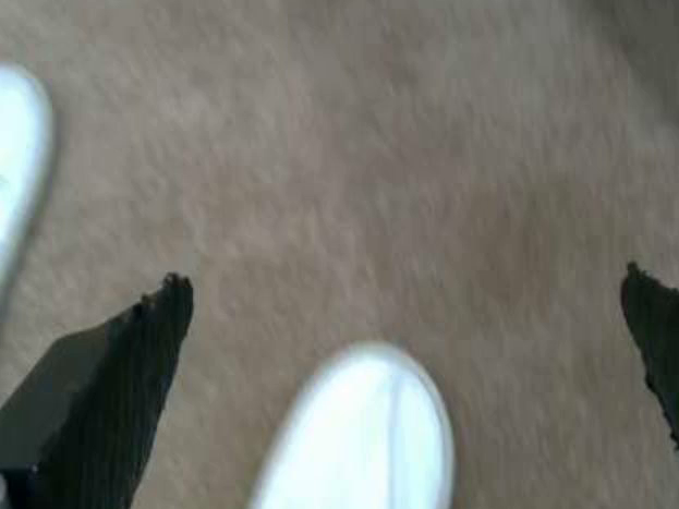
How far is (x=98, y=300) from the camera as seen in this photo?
0.410 metres

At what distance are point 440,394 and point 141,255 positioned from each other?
0.248 meters

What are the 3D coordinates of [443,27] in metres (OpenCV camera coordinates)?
(0.108, -0.176, 0.555)

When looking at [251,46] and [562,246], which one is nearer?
[562,246]

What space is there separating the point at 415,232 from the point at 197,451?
0.211m

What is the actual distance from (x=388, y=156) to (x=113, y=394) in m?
0.400

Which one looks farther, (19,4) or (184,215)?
(19,4)

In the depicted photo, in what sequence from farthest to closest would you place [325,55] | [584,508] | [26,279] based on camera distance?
[325,55]
[26,279]
[584,508]

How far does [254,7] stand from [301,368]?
12.83 inches

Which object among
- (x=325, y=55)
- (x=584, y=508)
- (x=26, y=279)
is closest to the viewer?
(x=584, y=508)

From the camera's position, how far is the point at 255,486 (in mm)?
343

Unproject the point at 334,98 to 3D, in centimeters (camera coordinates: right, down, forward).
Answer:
(-0.4, -11.0, 51.0)

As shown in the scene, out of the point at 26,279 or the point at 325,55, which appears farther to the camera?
the point at 325,55

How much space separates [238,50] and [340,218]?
19.1cm

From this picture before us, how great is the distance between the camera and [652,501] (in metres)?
0.331

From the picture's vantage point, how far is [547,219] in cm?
44.0

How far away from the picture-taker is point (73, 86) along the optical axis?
1.701 ft

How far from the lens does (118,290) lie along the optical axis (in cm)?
41.4

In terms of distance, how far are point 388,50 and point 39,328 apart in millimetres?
362

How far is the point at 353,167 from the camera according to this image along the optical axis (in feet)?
1.542

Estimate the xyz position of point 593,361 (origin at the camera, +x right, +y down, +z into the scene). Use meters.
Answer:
(0.188, 0.059, 0.378)

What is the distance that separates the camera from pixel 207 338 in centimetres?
39.4

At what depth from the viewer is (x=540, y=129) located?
19.18 inches
